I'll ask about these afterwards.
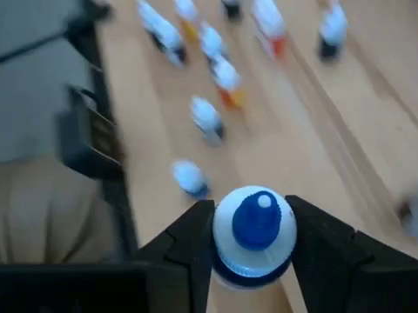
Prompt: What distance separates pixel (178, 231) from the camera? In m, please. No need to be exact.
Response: 0.07 m

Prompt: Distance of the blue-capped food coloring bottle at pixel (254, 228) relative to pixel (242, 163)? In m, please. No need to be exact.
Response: 0.15 m

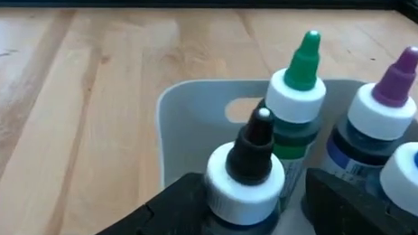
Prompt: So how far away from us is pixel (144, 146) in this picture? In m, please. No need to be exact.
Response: 0.24 m

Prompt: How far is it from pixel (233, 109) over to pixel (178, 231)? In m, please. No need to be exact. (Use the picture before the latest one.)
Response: 0.19 m

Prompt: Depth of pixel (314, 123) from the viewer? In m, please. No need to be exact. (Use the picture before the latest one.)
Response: 0.22 m

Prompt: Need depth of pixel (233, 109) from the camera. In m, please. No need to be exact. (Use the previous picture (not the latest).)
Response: 0.25 m

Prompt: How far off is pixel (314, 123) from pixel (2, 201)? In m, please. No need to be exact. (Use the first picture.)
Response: 0.55 m

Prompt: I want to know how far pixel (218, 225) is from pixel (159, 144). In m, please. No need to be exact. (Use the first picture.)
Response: 0.18 m

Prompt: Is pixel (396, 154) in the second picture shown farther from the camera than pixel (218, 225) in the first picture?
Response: yes

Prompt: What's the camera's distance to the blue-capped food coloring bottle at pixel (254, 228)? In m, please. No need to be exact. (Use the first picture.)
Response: 0.08 m

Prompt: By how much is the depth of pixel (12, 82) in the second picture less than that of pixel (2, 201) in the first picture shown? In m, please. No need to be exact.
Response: 0.21 m

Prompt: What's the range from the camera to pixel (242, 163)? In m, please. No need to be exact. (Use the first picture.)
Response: 0.23 m

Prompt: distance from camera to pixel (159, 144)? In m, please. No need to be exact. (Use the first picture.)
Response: 0.25 m

